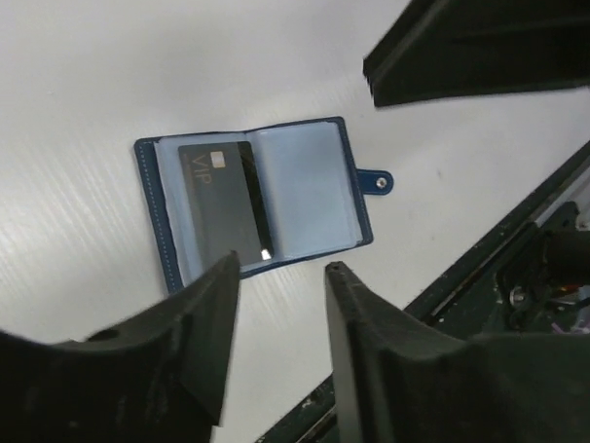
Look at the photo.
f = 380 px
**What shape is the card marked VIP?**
It is a flat rectangle.

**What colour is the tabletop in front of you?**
White or light grey

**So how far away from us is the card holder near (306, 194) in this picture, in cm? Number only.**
28.7

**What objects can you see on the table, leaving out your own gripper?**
An open card holder and a VIP card

